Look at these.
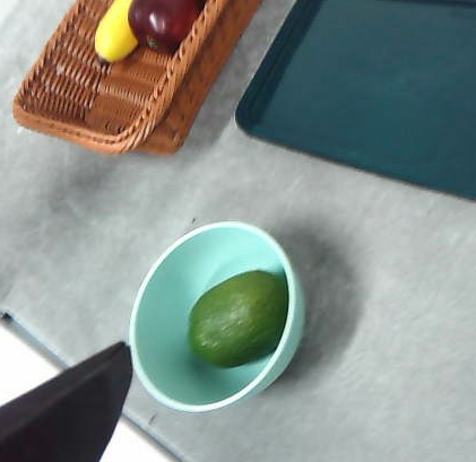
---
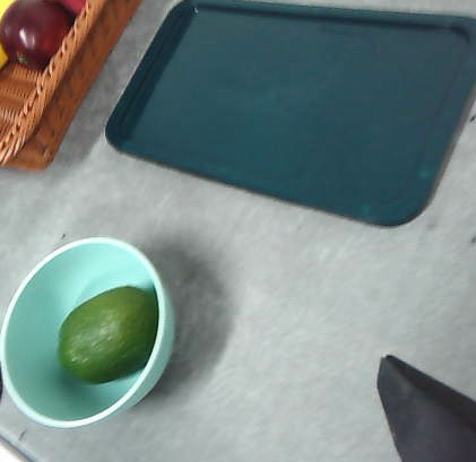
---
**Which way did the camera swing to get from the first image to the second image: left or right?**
Right

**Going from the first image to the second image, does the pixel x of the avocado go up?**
No

